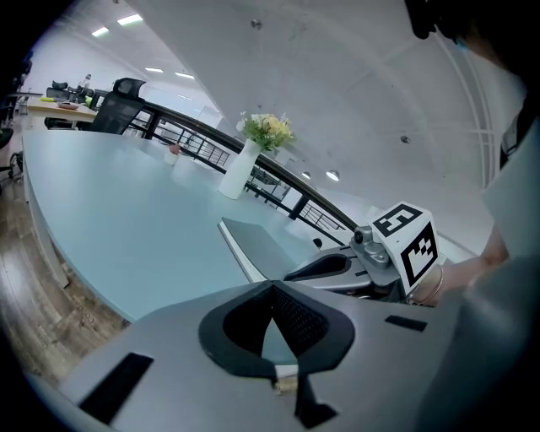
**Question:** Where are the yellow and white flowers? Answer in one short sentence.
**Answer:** The flowers are in a white vase.

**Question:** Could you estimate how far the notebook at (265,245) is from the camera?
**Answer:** 0.304m

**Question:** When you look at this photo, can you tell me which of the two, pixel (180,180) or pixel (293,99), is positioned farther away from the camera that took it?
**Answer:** Pixel (293,99)

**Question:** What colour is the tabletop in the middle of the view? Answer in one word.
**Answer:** Blue

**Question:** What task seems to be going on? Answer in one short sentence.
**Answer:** Two grippers seem to be handling a flat, book-like object.

